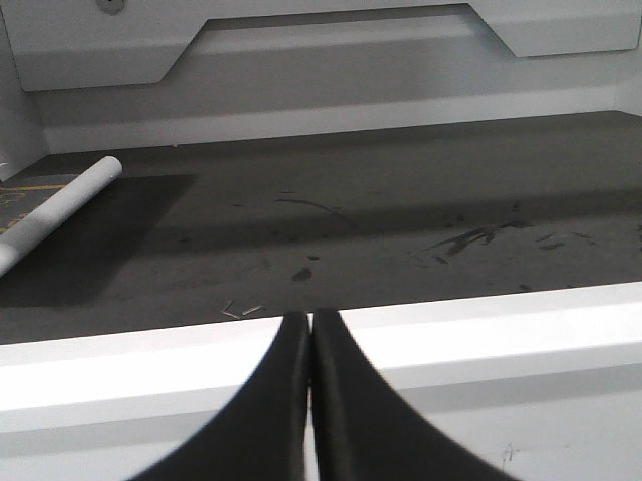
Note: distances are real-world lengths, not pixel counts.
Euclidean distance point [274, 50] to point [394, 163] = 36.2 cm.
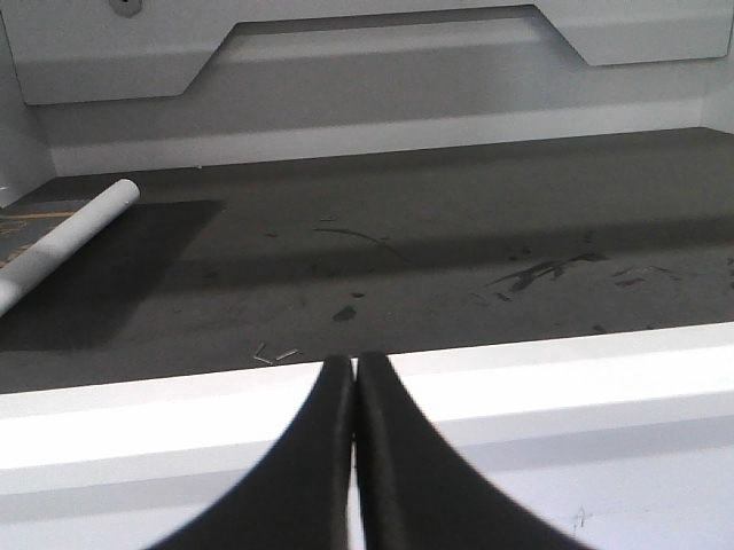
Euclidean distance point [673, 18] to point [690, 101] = 16.7 cm.
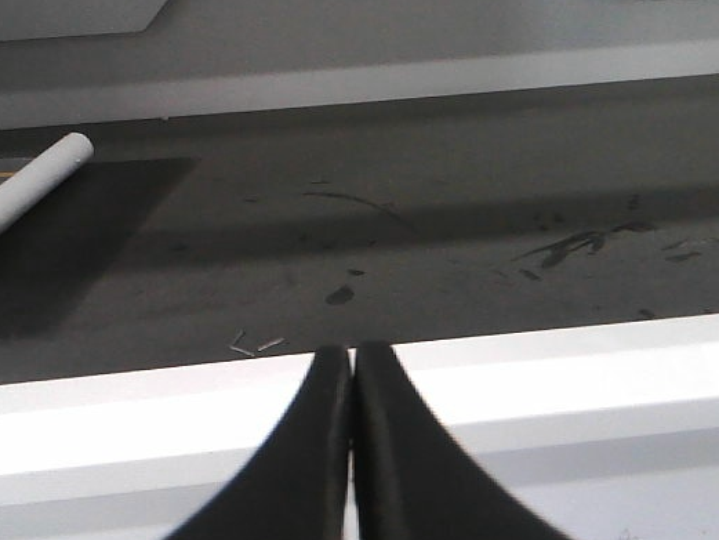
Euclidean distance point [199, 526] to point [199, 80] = 100.0 cm.
